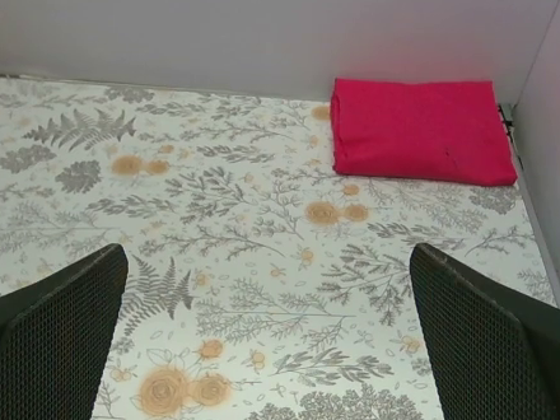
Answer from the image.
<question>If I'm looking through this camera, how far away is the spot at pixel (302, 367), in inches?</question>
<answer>18.1 inches</answer>
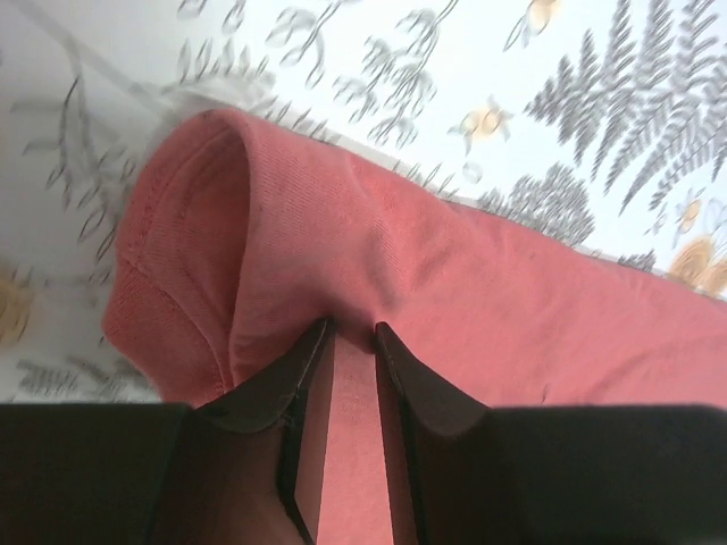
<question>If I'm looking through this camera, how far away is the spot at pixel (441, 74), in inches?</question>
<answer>5.2 inches</answer>
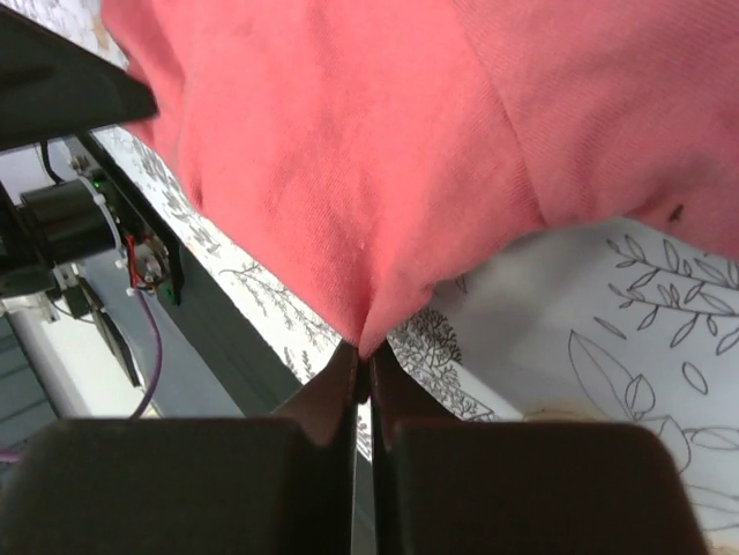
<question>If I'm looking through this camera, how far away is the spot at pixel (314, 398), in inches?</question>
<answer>3.5 inches</answer>
